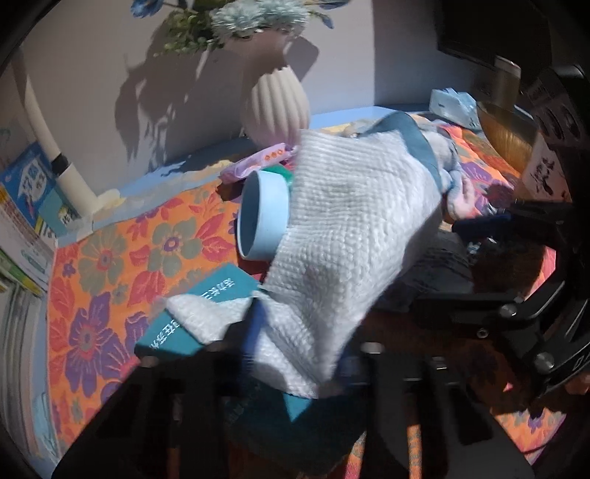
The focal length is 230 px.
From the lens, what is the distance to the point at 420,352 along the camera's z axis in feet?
0.390

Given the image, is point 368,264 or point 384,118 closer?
point 368,264

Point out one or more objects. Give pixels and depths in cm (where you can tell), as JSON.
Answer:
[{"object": "pale blue bowl", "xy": [257, 217]}, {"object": "teal book", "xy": [230, 285], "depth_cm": 13.1}, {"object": "white towel", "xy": [343, 228], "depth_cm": 11.1}]

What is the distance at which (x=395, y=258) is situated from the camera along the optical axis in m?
0.096

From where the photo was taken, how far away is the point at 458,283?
0.096m

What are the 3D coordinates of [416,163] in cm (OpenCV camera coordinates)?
(6.7, -4.5, 10.4)

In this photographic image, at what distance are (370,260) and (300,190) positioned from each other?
63 millimetres

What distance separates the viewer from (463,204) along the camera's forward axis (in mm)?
171

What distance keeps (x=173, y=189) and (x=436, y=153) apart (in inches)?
12.07

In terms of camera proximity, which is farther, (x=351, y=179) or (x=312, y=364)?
(x=351, y=179)

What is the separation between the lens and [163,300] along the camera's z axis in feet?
0.553

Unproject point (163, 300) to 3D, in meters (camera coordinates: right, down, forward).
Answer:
(-0.110, 0.047, 0.168)

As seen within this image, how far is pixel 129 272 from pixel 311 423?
0.715 ft

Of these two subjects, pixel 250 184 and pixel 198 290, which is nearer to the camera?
pixel 198 290

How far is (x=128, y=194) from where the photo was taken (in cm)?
31.5

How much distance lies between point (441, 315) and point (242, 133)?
402 mm

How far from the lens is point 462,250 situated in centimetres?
10.4

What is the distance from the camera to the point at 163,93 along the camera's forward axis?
0.265 metres
